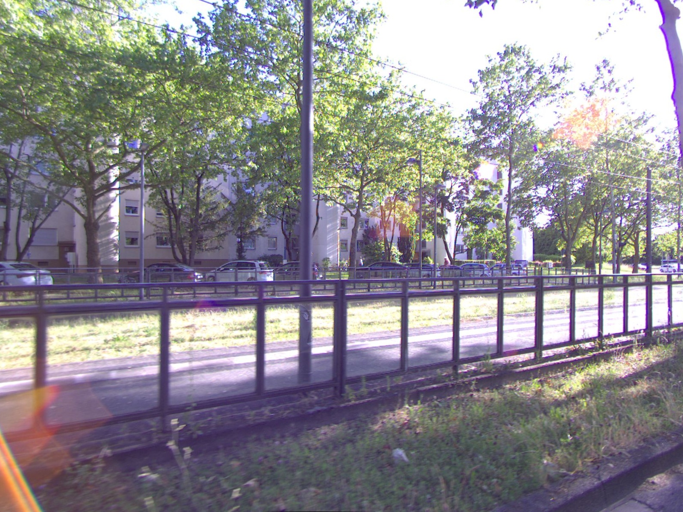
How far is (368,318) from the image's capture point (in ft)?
32.5

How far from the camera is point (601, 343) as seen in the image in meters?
5.77

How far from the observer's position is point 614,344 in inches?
232

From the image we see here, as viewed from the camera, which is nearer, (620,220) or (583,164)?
(583,164)

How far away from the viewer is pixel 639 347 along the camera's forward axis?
19.7ft

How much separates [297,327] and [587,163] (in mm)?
29669

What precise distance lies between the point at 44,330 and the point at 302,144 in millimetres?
7380

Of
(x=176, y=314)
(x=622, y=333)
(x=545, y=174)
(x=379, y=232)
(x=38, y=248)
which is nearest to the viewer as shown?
(x=622, y=333)

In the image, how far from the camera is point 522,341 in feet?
19.2

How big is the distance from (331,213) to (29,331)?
130ft

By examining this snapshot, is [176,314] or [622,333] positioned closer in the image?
[622,333]

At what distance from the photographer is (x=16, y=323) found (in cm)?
875

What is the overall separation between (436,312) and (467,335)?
5.04 meters

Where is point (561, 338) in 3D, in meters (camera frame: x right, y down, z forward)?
(3.07, 1.11, 6.08)

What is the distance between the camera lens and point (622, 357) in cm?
552

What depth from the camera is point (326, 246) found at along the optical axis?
4634 cm

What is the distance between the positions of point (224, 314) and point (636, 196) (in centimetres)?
4191

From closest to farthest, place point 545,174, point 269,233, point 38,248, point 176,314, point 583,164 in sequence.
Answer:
point 176,314 → point 583,164 → point 38,248 → point 545,174 → point 269,233

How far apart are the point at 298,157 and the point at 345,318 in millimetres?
1363

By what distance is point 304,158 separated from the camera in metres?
3.51

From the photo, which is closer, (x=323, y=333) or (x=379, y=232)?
(x=323, y=333)

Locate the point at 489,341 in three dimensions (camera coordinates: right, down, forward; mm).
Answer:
(1978, 1103, 5762)

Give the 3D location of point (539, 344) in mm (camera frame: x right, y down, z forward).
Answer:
(2373, 1017, 5191)
